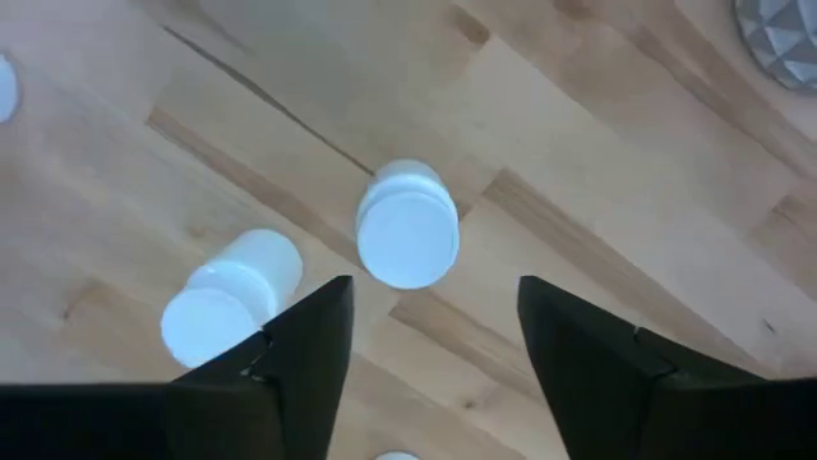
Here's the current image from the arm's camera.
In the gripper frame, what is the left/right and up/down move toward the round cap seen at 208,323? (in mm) Left by 84 mm and down by 31 mm
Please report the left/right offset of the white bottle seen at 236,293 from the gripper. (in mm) Left by 74 mm
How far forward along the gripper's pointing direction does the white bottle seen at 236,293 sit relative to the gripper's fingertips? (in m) Roughly 0.040 m
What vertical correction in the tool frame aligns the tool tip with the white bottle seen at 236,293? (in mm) Down by 22 mm
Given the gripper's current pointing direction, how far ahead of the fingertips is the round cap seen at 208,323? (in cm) Roughly 3.5 cm
